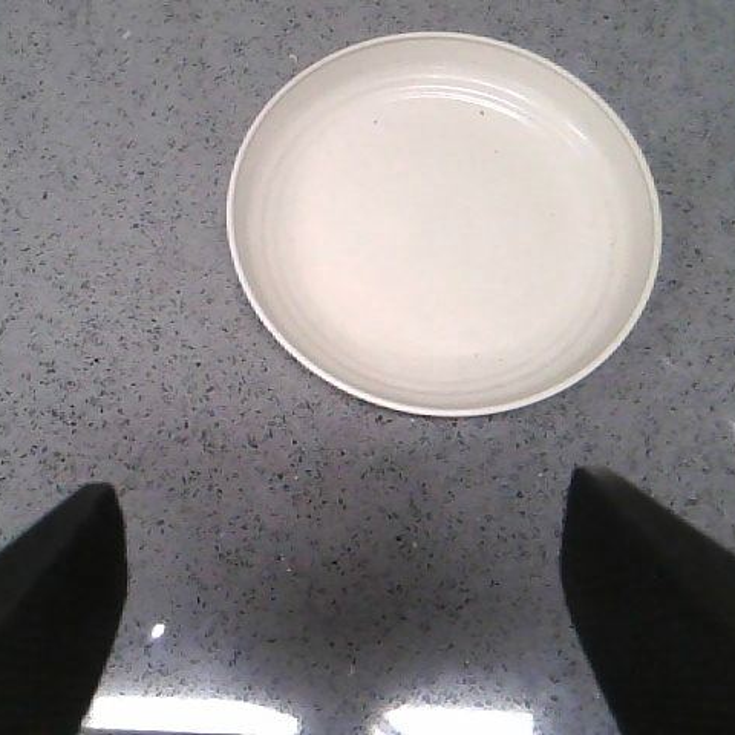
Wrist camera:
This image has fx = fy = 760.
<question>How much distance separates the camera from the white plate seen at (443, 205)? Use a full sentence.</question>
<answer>The camera is separated from the white plate seen at (443, 205) by 36.8 cm.</answer>
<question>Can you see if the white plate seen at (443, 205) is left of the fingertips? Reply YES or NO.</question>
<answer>NO</answer>
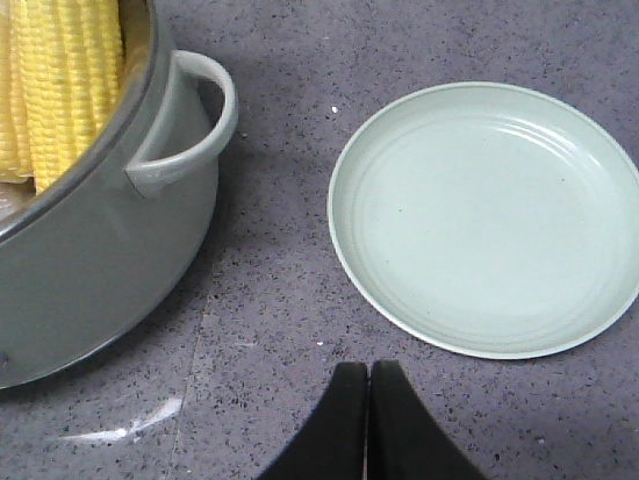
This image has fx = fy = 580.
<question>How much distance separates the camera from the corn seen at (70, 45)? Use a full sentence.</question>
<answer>The camera is separated from the corn seen at (70, 45) by 26.0 cm.</answer>
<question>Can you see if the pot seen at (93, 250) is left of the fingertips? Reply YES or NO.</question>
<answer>YES</answer>
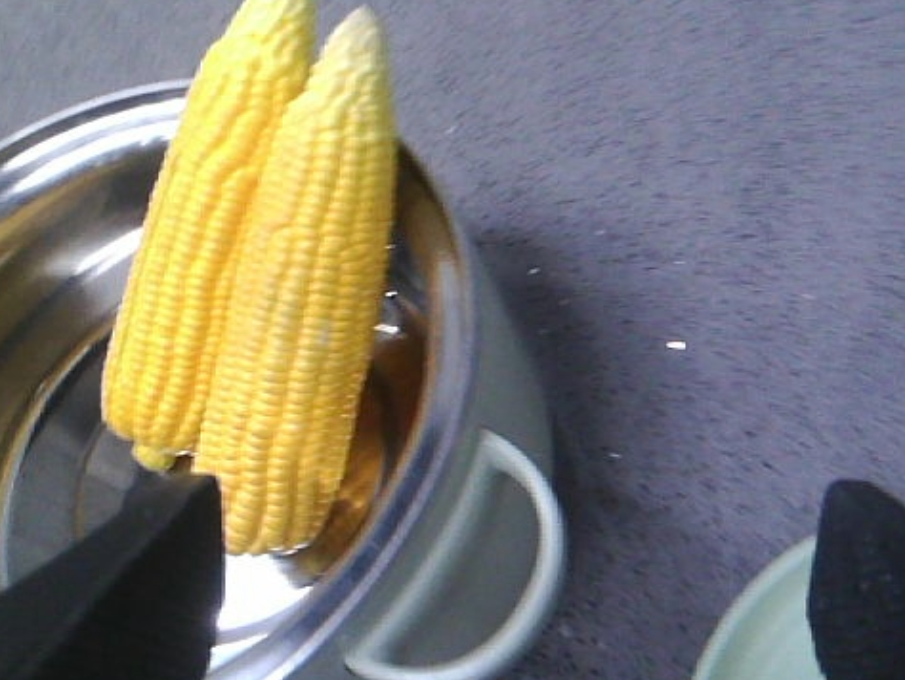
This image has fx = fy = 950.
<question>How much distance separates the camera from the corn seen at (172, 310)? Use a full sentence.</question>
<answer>The camera is separated from the corn seen at (172, 310) by 32.1 cm.</answer>
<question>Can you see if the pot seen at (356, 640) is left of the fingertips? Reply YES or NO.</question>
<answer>YES</answer>
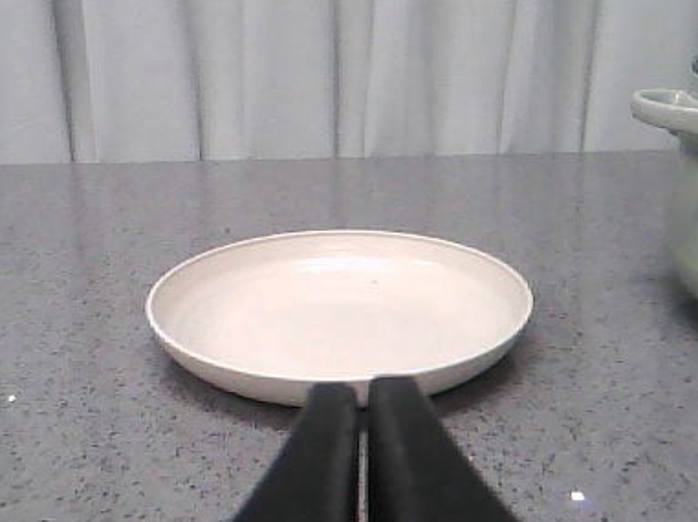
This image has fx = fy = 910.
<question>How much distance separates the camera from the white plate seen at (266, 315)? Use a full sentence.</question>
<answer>The camera is separated from the white plate seen at (266, 315) by 48.1 cm.</answer>
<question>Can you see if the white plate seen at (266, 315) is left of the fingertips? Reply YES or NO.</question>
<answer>YES</answer>
